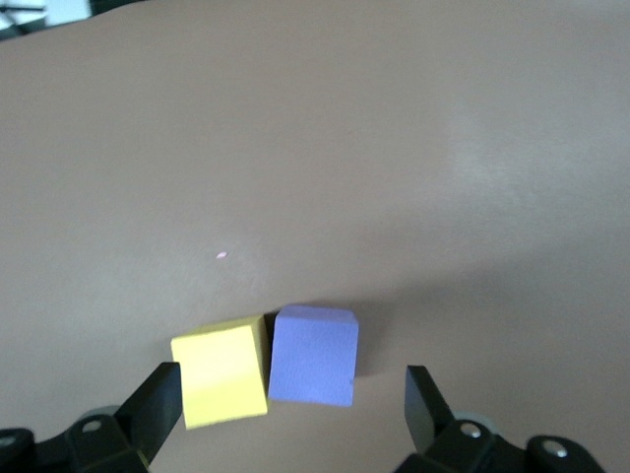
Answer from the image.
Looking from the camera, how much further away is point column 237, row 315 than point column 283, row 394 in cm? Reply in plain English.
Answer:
About 6.4 centimetres further away.
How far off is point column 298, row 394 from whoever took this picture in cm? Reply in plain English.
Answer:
Point column 298, row 394 sits about 26.9 centimetres away.
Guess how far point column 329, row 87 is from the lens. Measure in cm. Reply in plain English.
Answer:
Approximately 34.0 centimetres.
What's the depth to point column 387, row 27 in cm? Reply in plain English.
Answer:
That's 34.2 centimetres.
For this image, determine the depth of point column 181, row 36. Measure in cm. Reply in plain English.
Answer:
Its depth is about 34.2 centimetres.
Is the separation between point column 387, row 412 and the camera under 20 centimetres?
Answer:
No
